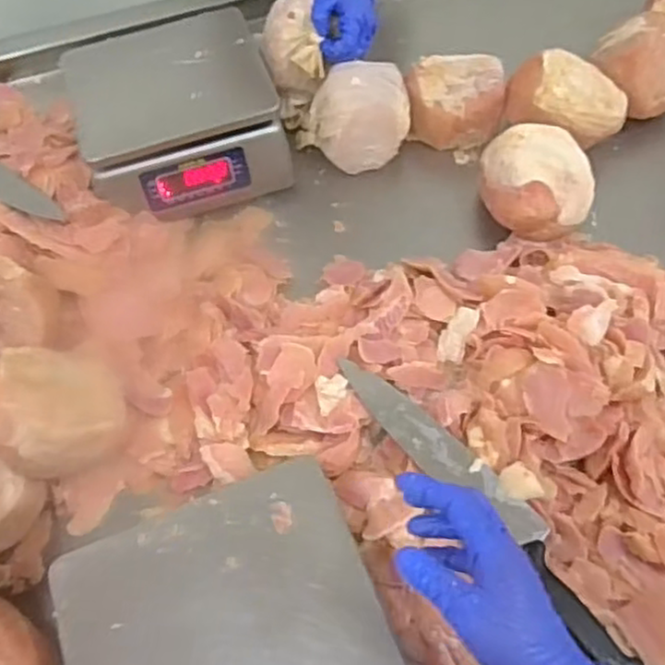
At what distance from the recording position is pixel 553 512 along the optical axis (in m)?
0.63

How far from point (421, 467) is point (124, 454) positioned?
28.5cm

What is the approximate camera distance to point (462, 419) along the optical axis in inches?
27.67

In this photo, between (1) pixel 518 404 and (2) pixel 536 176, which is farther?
(2) pixel 536 176

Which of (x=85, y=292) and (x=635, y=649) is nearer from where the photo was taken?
(x=635, y=649)

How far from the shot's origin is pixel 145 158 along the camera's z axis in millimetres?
792

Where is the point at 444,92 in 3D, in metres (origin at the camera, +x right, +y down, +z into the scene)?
(0.134, -0.289, 0.861)

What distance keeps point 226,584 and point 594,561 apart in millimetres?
315

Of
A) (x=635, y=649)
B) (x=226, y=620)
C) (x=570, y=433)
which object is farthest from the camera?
(x=570, y=433)

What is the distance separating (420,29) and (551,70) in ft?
1.15

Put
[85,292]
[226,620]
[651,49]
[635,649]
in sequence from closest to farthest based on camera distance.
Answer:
[226,620], [635,649], [85,292], [651,49]

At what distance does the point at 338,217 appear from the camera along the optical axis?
857 millimetres

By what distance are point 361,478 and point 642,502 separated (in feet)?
0.81

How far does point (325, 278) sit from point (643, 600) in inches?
17.35

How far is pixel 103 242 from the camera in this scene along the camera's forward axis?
0.77 m

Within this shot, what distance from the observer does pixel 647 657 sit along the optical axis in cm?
57.6

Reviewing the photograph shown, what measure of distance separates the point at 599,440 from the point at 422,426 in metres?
0.16

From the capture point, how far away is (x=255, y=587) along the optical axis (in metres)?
0.53

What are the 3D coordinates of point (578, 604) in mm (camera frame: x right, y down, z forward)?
(204, 226, 593)

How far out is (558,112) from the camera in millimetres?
832

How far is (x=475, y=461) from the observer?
66.2cm

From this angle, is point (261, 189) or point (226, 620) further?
point (261, 189)

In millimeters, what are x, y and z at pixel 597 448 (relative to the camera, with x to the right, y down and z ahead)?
(236, 103, 637)
